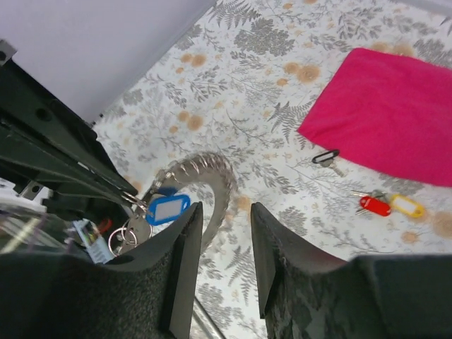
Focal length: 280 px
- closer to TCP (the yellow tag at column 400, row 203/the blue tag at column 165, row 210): the blue tag
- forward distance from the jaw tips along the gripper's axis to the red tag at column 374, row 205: 16.1 cm
